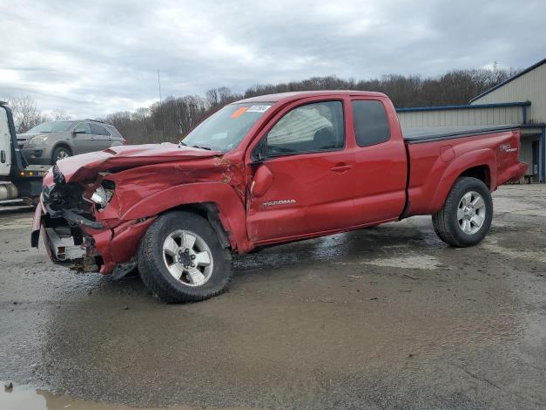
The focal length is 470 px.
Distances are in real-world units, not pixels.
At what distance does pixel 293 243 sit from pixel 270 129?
2373 mm

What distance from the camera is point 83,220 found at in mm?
4006

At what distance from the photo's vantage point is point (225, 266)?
4.31 meters

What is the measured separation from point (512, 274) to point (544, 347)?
1760 millimetres

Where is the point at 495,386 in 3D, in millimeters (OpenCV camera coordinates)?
(1243, 1011, 2644)

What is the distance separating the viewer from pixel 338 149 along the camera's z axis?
4.90 m

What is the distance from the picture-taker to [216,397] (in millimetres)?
2611

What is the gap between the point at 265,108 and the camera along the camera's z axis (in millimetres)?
4773

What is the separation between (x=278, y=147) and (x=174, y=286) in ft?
5.40

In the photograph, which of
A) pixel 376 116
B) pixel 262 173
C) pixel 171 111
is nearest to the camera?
pixel 262 173

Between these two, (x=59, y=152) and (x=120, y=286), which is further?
(x=59, y=152)

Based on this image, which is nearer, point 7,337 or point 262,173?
point 7,337

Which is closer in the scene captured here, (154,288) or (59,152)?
(154,288)

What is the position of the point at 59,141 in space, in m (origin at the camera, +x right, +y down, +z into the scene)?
(-6.03, -1.79, 13.35)

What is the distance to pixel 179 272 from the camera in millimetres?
4019

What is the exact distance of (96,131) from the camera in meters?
15.3

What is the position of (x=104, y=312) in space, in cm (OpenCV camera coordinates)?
(-142, 91, 399)

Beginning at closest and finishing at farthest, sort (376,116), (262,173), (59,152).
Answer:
(262,173) < (376,116) < (59,152)

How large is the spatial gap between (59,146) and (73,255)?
10255mm

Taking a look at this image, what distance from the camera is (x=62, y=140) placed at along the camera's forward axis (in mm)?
13440

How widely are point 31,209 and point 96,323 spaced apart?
10383 millimetres

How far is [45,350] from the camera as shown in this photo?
129 inches

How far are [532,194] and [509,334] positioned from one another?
11.0 meters
